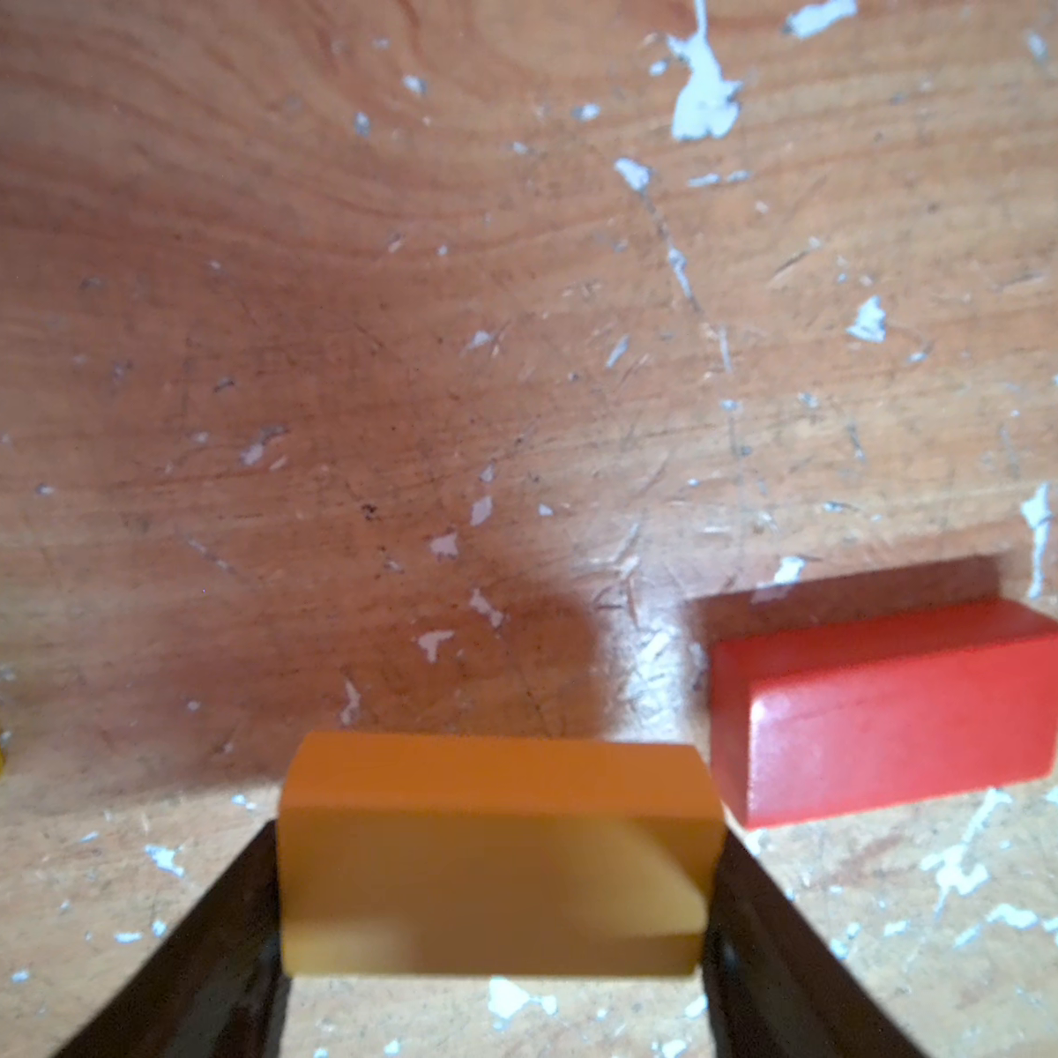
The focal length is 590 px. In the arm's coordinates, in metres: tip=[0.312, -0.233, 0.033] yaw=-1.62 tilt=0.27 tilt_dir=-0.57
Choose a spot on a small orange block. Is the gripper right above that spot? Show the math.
Small orange block: at (493, 851)
Where the gripper would land: (493, 847)
Gap right in the image ≈ -0.003 m
Gap up in the image ≈ 0.011 m
Image right, in the arm's axes = (cos(yaw), sin(yaw)) = (cos(-1.62), sin(-1.62)) = (-0.049, -0.999)
Image up, in the arm's axes = (-sin(yaw), cos(yaw)) = (0.999, -0.049)
Move = gap right × image right + gap up × image up = -0.003 × (-0.049, -0.999) + 0.011 × (0.999, -0.049) = (0.011, 0.002) m
New position = tip + move = (0.312, -0.233) + (0.011, 0.002) = (0.323, -0.231) m
Distance to move = √(0.011² + 0.002²) = 0.011 m
Lined up (within 0.02 m)? 0.011 < 0.02, so yes
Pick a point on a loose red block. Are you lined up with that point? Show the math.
Loose red block: at (888, 709)
Where the gripper would land: (493, 847)
Gap right in the image ≈ 0.068 m
Gap up in the image ≈ 0.015 m
Image right, in the arm's axes = (cos(yaw), sin(yaw)) = (cos(-1.62), sin(-1.62)) = (-0.049, -0.999)
Image up, in the arm's axes = (-sin(yaw), cos(yaw)) = (0.999, -0.049)
Move = gap right × image right + gap up × image up = 0.068 × (-0.049, -0.999) + 0.015 × (0.999, -0.049) = (0.012, -0.069) m
New position = tip + move = (0.312, -0.233) + (0.012, -0.069) = (0.324, -0.302) m
Distance to move = √(0.012² + (-0.069)²) = 0.070 m
Lined up (within 0.02 m)? 0.070 ≥ 0.02, so no
